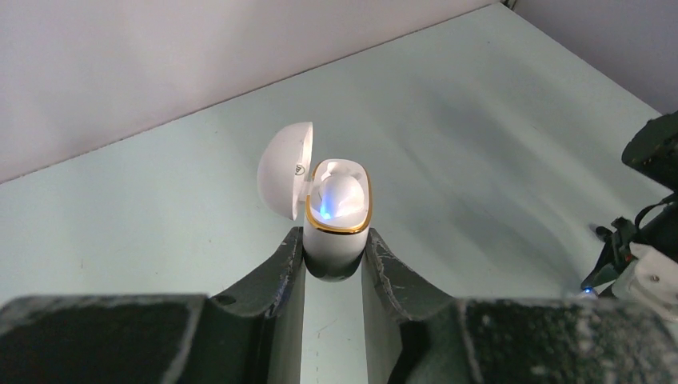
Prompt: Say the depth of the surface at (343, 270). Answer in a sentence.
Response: Seen from the camera, the surface at (343, 270) lies at a depth of 12.3 cm.

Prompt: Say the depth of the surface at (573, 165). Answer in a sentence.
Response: Seen from the camera, the surface at (573, 165) lies at a depth of 55.7 cm.

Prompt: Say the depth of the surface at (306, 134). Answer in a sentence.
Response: Seen from the camera, the surface at (306, 134) lies at a depth of 12.7 cm.

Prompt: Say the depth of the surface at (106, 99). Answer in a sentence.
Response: Seen from the camera, the surface at (106, 99) lies at a depth of 46.8 cm.

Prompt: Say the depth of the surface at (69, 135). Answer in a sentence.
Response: Seen from the camera, the surface at (69, 135) lies at a depth of 47.8 cm.

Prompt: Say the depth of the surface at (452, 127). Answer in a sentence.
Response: Seen from the camera, the surface at (452, 127) lies at a depth of 58.0 cm.

